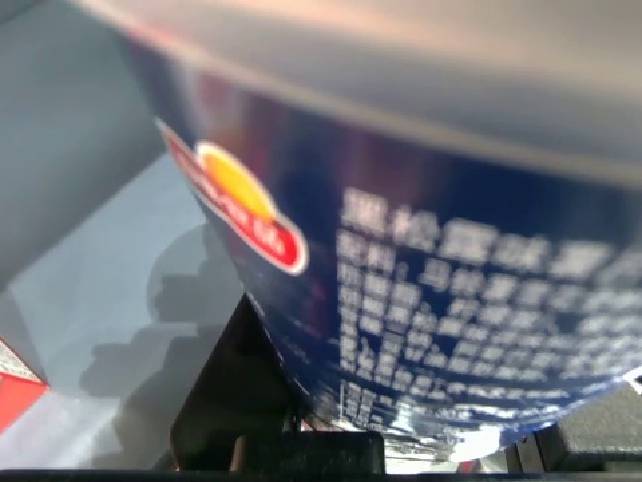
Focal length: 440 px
In the real scene, the spot at (99, 457) and the spot at (171, 251) are separated by ten centimetres, point to point.
The spot at (114, 176) appears at a camera distance of twenty-six centimetres.
The photo places the spot at (99, 457) at a depth of twenty centimetres.
